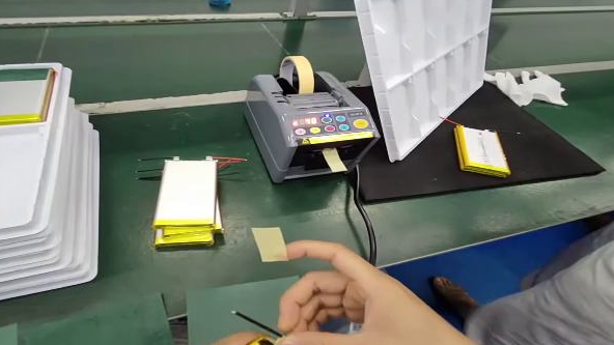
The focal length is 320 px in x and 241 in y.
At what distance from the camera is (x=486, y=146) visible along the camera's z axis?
0.558 m

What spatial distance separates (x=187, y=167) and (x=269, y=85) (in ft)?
0.560

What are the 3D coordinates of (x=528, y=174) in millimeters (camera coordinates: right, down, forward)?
(340, 4, 556)

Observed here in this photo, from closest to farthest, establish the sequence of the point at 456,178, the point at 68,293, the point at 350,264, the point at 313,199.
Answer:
the point at 350,264
the point at 68,293
the point at 313,199
the point at 456,178

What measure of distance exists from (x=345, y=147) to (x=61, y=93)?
13.22 inches

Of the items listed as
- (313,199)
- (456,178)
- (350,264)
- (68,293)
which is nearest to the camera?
(350,264)

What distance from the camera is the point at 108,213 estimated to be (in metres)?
0.376

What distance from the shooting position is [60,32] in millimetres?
654

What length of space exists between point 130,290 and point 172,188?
14.5 cm

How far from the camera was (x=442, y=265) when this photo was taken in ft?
4.601

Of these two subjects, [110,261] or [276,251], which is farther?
[110,261]

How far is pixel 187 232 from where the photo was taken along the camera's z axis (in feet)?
1.147

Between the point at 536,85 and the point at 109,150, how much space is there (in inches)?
34.87

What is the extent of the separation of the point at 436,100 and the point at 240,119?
1.093 feet

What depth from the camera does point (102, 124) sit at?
0.473 metres

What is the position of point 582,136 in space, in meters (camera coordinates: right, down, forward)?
(0.518, -0.092, 0.686)

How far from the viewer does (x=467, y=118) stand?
25.25 inches

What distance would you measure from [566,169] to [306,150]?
48.4cm

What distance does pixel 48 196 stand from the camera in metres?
0.253

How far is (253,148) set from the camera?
495 mm

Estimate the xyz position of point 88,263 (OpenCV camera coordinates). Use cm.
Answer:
(-23.3, 12.8, 32.3)

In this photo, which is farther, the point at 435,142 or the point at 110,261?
the point at 435,142
